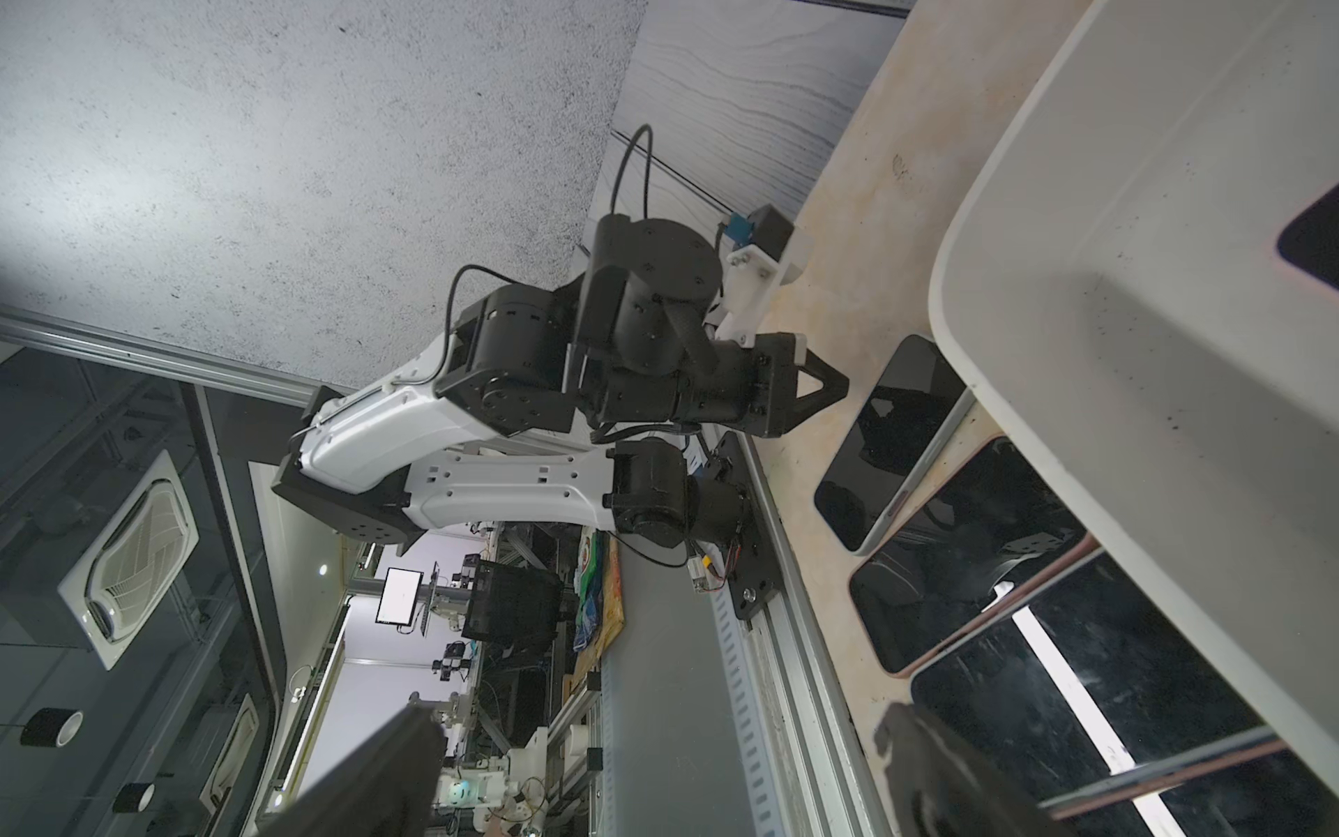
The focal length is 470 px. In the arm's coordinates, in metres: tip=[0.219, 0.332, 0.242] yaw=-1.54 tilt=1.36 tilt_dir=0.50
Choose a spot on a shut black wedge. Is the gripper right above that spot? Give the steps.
Shut black wedge: pixel (834, 382)
Spot straight below the gripper: (1209, 751)
Error right in the picture: about -0.088 m
Error up in the picture: about 0.220 m
Picture right, in the arm's axes = (cos(yaw), sin(yaw)) = (cos(-1.54), sin(-1.54)) = (0.031, -1.000)
Picture up, in the arm's axes = (-sin(yaw), cos(yaw)) = (1.000, 0.031)
Move = error right * picture right + error up * picture up = -0.088 * (0.031, -1.000) + 0.220 * (1.000, 0.031) = (0.217, 0.095) m
Target = tip + move = (0.219, 0.332) + (0.217, 0.095) = (0.436, 0.427) m
Distance to move = sqrt(0.217^2 + 0.095^2) = 0.237 m
Lined up (within 0.02 m)? 0.237 >= 0.02, so no
